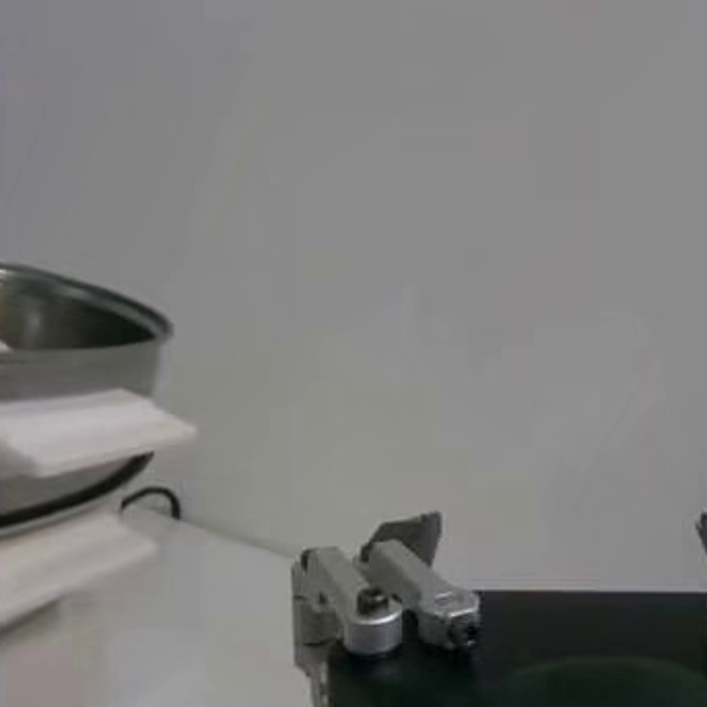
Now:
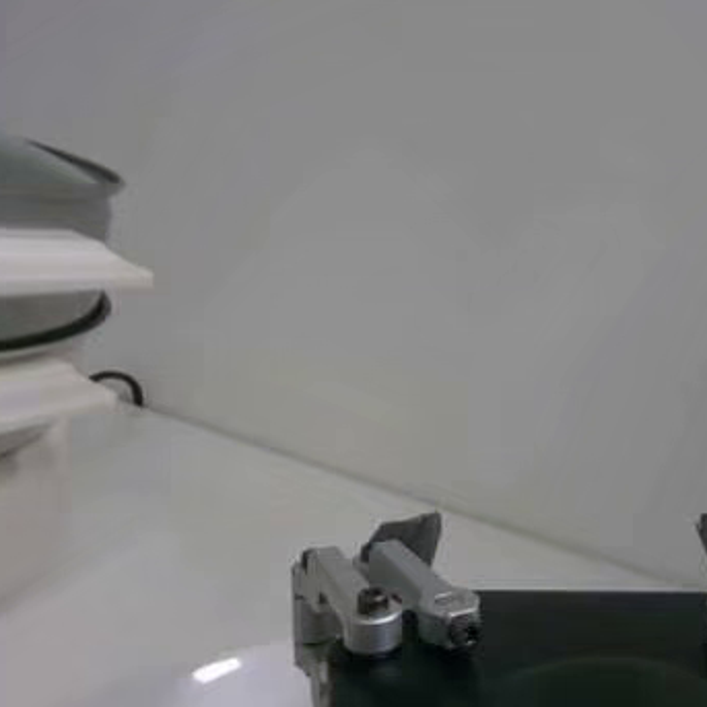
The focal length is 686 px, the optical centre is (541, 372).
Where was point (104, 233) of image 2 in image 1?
[152, 383]
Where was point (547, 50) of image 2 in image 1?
[574, 171]
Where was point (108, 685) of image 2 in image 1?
out of view
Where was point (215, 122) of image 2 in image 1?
[256, 243]
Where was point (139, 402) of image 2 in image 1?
[177, 515]
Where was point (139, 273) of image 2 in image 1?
[184, 429]
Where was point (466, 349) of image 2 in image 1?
[499, 459]
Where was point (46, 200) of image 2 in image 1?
[99, 366]
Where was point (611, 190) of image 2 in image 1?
[640, 302]
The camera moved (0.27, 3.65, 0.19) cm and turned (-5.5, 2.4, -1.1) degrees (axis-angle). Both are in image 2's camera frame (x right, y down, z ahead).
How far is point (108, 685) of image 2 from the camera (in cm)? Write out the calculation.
Match in image 1: out of view, so can't triangulate
Estimated depth ≈ 31.5 cm
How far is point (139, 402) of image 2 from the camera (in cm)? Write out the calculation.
Match in image 1: (177, 515)
Lens distortion: small
With the camera's turn undone = (177, 515) rotated by (5.5, -2.4, 1.1) degrees = (143, 443)
Parallax in y = 443 - 402 = 41 px
Pixels from centre = 443 - 372 = 71 px
Depth = (focal length × move down - pixels from centre × move ahead) / parallax = (686 × 3.65 - 71 × 0.19) / 41 = (2503.9 - 13.49) / 41 = 2490.41 / 41 = 60.7 cm
